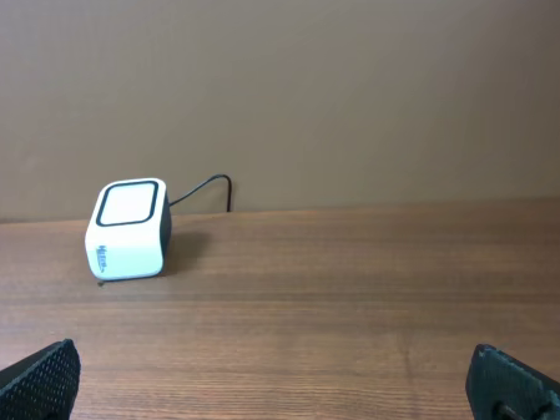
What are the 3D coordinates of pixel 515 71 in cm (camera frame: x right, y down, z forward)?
(31.4, -18.5, 54.2)

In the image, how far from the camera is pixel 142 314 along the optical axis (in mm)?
423

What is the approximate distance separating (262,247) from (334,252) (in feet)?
0.316

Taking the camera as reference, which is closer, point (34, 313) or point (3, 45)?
point (34, 313)

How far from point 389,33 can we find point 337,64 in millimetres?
76

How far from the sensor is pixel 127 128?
60.6 cm

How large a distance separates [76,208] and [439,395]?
0.605 metres

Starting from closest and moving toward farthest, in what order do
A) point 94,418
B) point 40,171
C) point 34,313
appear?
point 94,418, point 34,313, point 40,171

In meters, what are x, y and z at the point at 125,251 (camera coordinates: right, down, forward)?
(-0.182, 0.049, 0.472)

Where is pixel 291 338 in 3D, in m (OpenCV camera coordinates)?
(0.010, 0.120, 0.376)

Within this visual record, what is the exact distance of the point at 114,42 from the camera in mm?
555

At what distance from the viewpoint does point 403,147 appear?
594 mm

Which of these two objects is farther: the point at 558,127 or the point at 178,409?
the point at 558,127

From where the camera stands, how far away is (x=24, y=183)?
0.655 meters

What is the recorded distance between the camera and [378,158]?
60.4 cm

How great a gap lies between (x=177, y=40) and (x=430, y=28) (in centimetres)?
33.5

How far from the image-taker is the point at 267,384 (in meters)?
0.329

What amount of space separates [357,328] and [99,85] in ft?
1.598

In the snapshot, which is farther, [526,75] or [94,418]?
[526,75]

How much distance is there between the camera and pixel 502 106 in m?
0.562

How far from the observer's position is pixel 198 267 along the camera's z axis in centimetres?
50.3

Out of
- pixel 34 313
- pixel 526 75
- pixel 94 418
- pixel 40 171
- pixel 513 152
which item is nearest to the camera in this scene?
pixel 94 418

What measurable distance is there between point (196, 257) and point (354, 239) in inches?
8.25
